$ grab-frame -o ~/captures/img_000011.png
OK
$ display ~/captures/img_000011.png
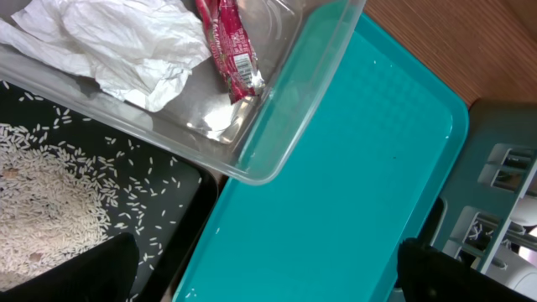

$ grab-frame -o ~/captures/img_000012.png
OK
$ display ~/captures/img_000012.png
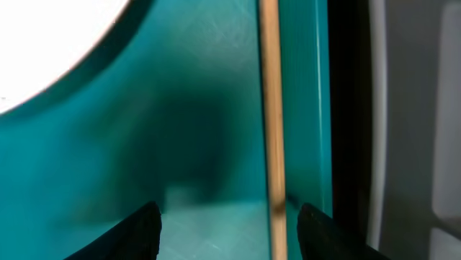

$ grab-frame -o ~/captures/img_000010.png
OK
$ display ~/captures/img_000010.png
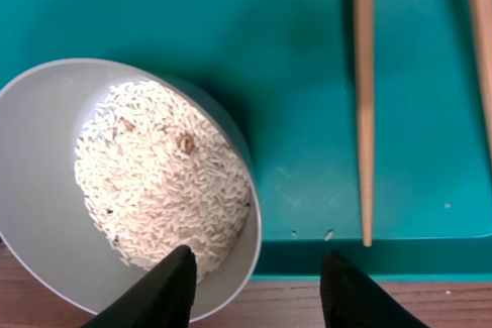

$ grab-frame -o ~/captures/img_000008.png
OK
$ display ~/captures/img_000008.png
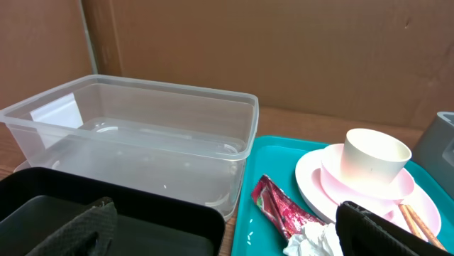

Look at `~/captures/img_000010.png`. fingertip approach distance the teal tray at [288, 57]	7.5 centimetres
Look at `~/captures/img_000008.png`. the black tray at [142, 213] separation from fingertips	21.8 centimetres
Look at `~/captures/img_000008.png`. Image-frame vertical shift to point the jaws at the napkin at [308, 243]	down
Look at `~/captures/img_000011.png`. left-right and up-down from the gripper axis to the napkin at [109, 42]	left 11.5 centimetres, then up 5.8 centimetres
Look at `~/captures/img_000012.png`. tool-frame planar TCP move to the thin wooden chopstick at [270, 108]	right 1.8 centimetres, then up 3.7 centimetres
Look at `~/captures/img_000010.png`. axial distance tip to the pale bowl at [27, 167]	5.8 centimetres
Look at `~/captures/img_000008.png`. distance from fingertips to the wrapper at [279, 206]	20.3 centimetres
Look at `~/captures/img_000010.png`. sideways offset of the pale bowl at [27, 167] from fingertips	left 10.5 centimetres
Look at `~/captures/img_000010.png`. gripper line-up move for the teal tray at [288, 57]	right 1.3 centimetres, then up 4.5 centimetres
